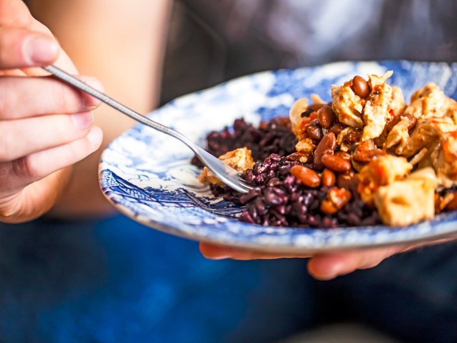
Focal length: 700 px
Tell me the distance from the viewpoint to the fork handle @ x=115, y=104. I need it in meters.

0.359 m.

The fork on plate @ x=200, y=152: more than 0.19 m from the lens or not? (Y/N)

Y.

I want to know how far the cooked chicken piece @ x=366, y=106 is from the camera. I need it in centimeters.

40.3 cm.

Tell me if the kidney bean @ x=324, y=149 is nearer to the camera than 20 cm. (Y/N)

N.

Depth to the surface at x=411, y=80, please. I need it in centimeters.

53.5 cm.

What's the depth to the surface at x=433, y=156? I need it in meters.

0.376 m.

